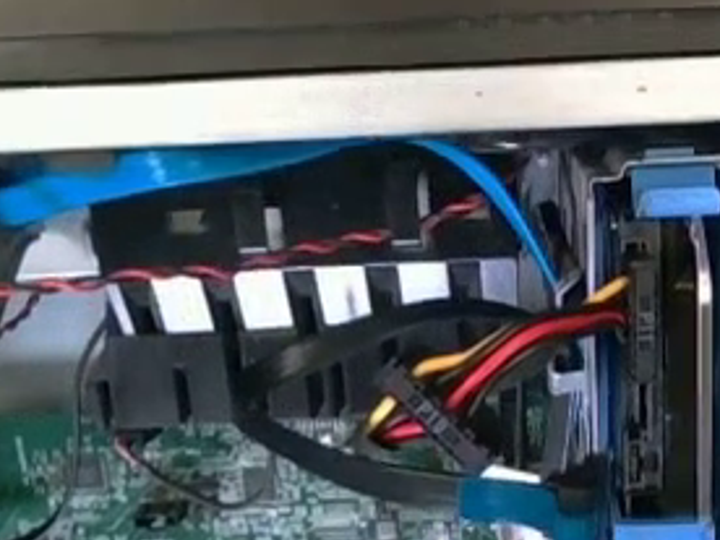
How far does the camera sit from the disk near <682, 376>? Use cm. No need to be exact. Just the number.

20

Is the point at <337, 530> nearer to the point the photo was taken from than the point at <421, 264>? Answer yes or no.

No.

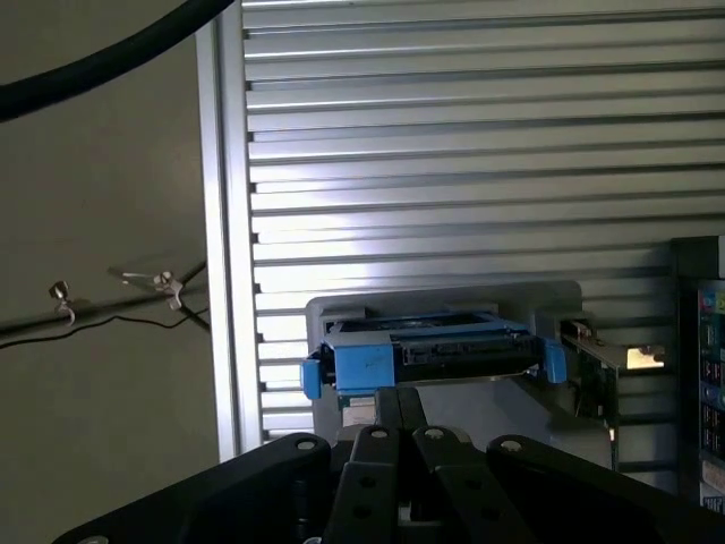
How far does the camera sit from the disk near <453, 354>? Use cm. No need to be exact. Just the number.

20

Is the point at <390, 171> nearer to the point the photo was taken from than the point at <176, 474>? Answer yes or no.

Yes.

